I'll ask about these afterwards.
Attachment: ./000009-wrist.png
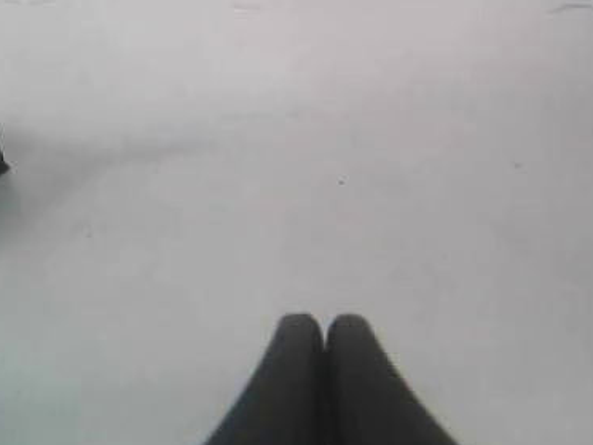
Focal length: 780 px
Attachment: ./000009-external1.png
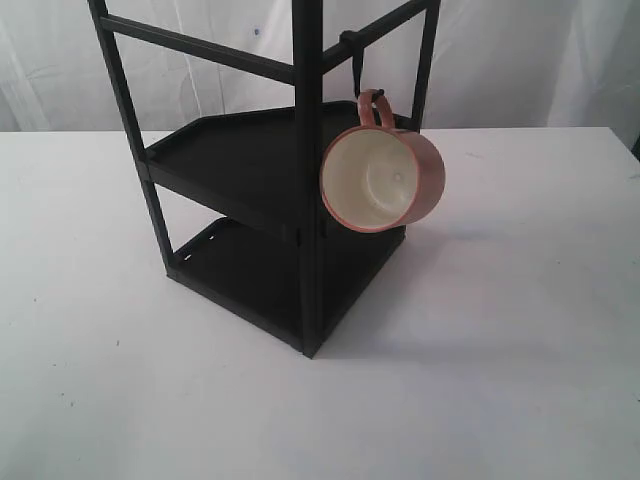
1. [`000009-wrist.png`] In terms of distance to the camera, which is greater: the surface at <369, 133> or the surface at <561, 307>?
the surface at <369, 133>
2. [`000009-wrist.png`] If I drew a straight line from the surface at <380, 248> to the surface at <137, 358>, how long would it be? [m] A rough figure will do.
0.13 m
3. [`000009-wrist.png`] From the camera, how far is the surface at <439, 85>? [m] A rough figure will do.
0.52 m
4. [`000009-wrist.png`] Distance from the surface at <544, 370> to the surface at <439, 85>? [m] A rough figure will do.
0.25 m
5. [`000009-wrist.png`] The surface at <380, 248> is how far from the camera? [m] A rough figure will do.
0.39 m
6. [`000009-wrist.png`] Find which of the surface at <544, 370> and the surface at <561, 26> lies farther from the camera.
the surface at <561, 26>
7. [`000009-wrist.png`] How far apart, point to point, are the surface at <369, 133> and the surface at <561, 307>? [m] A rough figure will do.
0.17 m
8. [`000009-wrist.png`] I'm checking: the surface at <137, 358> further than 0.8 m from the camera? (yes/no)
no
